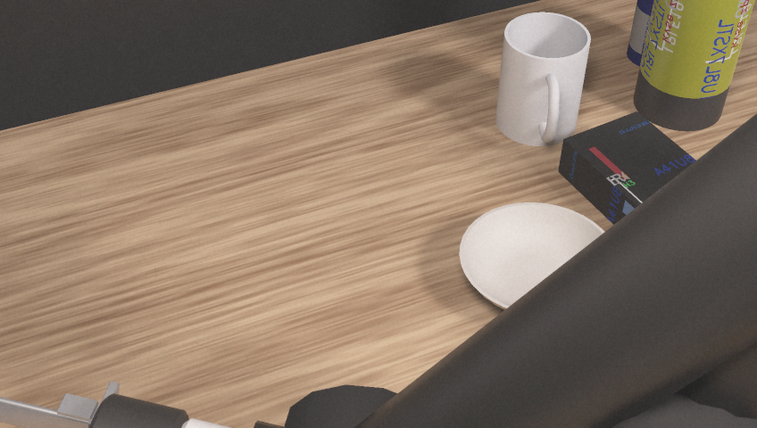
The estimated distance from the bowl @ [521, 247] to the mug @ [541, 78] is 16 centimetres.
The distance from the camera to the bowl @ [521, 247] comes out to 88 centimetres.
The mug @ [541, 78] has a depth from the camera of 94 centimetres.
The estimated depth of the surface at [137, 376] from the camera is 79 centimetres.
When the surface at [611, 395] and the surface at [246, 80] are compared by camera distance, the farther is the surface at [246, 80].
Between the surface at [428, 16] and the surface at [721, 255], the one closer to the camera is the surface at [721, 255].
